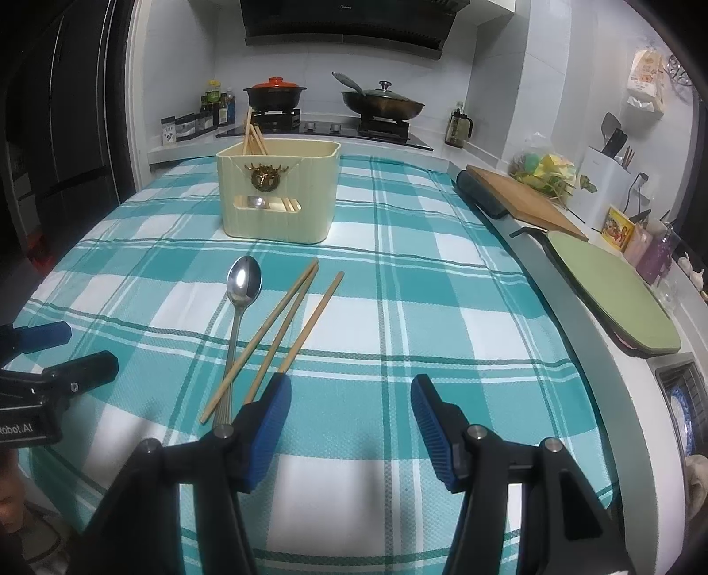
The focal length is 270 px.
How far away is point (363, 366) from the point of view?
23.7 cm

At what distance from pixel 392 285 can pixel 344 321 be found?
0.281ft

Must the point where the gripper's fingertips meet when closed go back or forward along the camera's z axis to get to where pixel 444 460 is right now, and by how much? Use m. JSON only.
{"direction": "back", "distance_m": 0.059}

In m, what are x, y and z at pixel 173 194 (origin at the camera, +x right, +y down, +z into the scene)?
(-0.397, -0.251, 0.480)

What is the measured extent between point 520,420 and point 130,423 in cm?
34.8

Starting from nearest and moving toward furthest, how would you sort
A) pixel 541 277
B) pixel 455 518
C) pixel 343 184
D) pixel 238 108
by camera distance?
pixel 455 518, pixel 541 277, pixel 343 184, pixel 238 108

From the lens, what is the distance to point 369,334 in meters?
0.265

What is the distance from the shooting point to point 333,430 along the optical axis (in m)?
0.191

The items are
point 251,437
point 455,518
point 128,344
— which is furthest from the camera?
point 128,344

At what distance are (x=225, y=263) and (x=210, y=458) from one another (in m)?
0.300

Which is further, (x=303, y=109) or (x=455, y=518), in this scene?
(x=303, y=109)

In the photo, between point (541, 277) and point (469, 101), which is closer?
point (541, 277)

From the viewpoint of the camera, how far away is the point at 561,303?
0.286 meters

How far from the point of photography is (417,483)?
163 millimetres

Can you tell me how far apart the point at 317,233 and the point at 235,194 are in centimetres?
12.7

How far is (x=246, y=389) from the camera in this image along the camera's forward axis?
206mm

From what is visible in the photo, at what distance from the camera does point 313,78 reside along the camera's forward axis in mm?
936

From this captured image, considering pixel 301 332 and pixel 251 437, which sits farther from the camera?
pixel 301 332

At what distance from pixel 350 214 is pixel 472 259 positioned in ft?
0.708

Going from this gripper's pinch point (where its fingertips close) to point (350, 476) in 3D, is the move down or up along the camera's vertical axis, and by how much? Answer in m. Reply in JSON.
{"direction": "down", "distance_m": 0.084}

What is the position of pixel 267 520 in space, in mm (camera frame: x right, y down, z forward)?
(-55, 143, 133)

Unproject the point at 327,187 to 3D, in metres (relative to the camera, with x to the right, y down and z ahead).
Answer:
(-0.028, -0.153, 0.328)

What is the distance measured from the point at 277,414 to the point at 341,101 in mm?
1385

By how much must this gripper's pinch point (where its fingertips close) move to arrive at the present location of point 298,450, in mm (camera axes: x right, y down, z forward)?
(-38, 69, 46)

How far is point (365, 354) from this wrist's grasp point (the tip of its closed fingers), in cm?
11.9

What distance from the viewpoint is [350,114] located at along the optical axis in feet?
3.538

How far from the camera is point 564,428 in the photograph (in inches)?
7.54
